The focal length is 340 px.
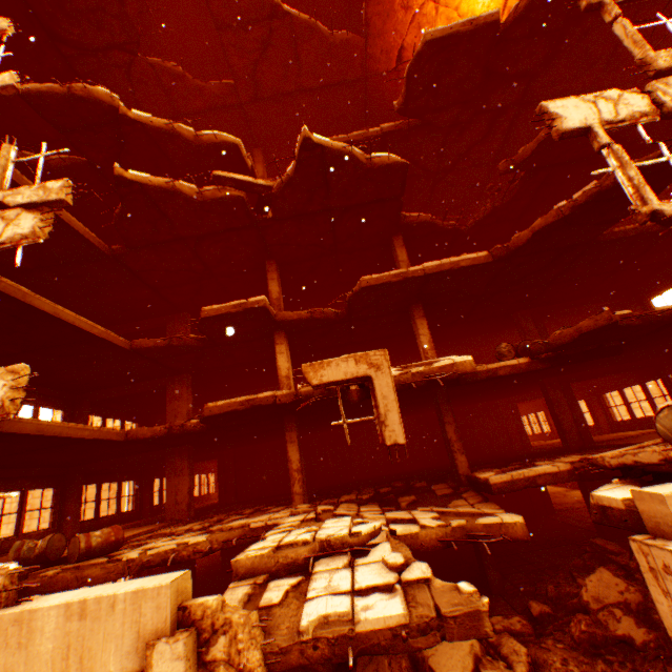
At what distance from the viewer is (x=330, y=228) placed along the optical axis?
1200 centimetres

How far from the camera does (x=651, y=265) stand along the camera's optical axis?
1244 cm

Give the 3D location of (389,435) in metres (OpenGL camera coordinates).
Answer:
(0.98, -1.82, -6.12)

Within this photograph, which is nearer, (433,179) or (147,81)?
(147,81)

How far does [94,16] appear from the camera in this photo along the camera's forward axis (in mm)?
10275

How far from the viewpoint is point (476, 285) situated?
11.6 m

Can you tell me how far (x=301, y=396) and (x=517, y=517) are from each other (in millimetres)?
5144

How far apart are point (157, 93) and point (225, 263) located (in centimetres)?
665

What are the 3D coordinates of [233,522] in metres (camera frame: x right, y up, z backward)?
(-2.64, -4.82, -8.71)

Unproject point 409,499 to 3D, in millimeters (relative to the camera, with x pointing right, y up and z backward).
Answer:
(2116, -4684, -9673)

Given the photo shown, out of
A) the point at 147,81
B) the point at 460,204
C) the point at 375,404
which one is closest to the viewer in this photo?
the point at 375,404

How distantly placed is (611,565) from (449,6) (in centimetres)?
1717

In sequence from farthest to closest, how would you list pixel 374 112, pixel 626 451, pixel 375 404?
pixel 374 112
pixel 375 404
pixel 626 451

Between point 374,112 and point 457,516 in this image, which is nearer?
point 457,516

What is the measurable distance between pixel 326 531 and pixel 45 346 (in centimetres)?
1031

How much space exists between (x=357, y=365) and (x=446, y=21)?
1348 cm

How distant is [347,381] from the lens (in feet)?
20.9

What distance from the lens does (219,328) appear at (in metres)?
11.2

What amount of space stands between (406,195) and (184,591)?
15.8m

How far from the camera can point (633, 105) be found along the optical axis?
17.3 ft

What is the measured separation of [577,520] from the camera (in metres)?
14.3

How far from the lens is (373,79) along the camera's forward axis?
1332 cm

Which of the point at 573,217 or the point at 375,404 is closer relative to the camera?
the point at 375,404
